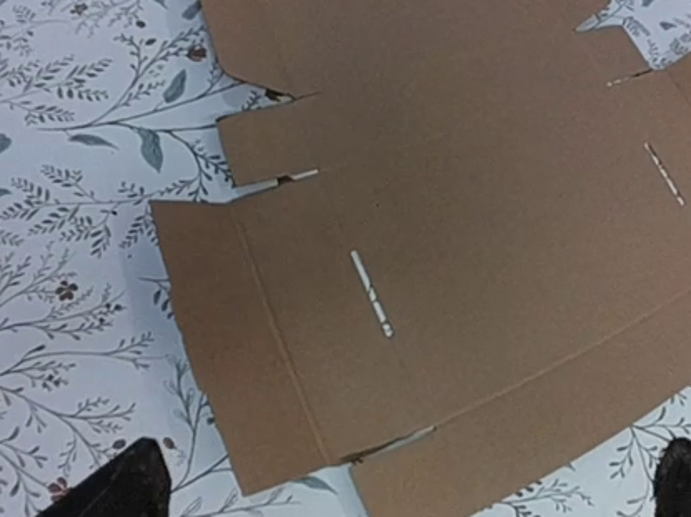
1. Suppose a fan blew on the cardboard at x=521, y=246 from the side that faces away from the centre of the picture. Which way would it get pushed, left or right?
Left.
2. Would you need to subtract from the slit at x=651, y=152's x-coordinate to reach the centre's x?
Yes.
